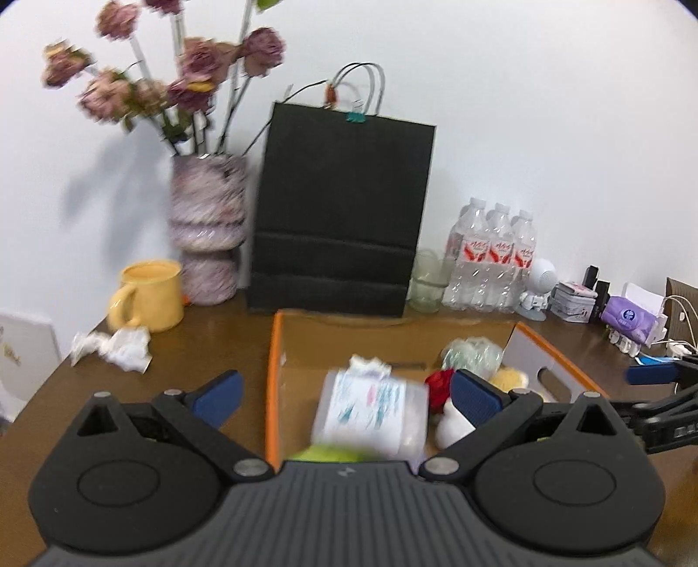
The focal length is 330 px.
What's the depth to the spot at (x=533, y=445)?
Looking through the camera, the spot at (x=533, y=445) is about 60mm away.
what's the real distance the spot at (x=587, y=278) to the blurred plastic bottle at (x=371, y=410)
Measured point to point, the spot at (x=587, y=278) and the blurred plastic bottle at (x=371, y=410) are 795mm apart.
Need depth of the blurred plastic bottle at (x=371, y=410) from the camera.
In camera coordinates, the blurred plastic bottle at (x=371, y=410) has a depth of 232mm.
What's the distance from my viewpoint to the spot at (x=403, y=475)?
From the lens, the spot at (x=403, y=475) is about 57mm away.
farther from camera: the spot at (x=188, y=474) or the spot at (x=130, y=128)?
Between the spot at (x=188, y=474) and the spot at (x=130, y=128), the greater distance from the camera belongs to the spot at (x=130, y=128).
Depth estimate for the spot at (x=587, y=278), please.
The spot at (x=587, y=278) lies at roughly 702mm from the camera.
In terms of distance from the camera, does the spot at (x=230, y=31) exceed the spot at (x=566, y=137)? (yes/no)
no
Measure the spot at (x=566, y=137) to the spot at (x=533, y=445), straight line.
The estimated distance from the spot at (x=533, y=445) to the spot at (x=566, y=137) is 799mm.
